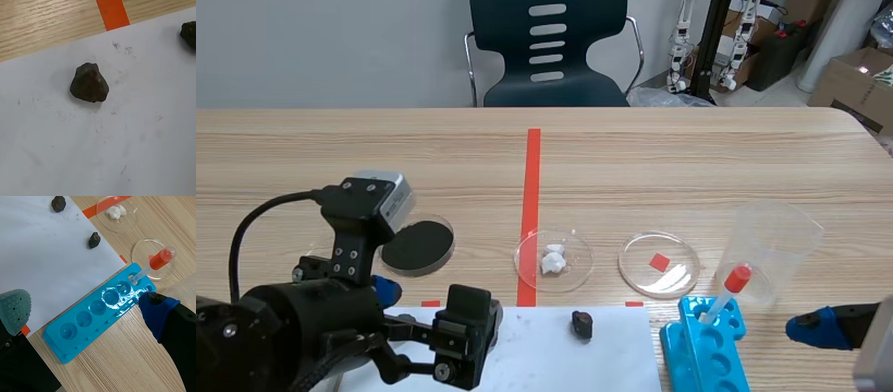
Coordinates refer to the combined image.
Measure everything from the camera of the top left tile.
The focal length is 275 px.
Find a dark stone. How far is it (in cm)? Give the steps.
Position in the image: (89, 83)
Edge pixels: (85, 100), (97, 65)
Span in pixels = √((97 - 85)² + (100 - 65)²) = 37 px
True span ≈ 2.5 cm
Distance = focal length · true span / span in pixels = 275 · 2.5 / 37 = 18.6 cm
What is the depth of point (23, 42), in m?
0.192
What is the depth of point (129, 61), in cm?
20.6
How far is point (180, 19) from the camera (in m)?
0.218
